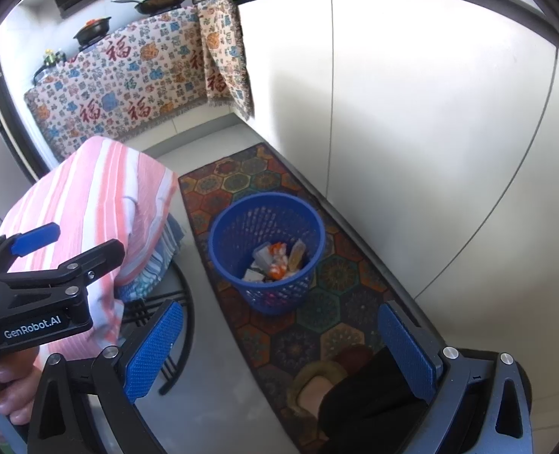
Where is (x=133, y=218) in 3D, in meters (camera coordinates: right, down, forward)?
(-0.222, -0.014, 0.305)

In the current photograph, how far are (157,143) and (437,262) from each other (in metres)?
1.360

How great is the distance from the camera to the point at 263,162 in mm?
1055

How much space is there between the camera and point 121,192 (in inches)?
11.75

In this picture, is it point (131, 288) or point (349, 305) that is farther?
point (349, 305)

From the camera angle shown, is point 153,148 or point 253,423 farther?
point 153,148

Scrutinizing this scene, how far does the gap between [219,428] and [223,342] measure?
10.28 inches

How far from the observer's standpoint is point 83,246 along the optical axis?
0.240m

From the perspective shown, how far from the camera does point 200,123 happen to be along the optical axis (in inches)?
46.85

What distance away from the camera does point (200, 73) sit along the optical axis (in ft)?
3.161

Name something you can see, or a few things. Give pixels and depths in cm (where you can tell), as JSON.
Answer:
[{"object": "blue mesh wastebasket", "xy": [311, 220]}, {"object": "pink-striped cloth", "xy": [88, 197], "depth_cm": 30.3}]

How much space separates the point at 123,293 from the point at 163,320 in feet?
1.236

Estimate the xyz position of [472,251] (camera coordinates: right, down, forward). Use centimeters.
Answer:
(32.8, 3.7, 29.4)

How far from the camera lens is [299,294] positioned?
0.533 m

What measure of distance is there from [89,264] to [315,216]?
1.452 feet

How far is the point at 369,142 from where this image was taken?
44.0 cm

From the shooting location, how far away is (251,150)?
1129 millimetres

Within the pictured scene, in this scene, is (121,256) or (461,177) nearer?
(121,256)
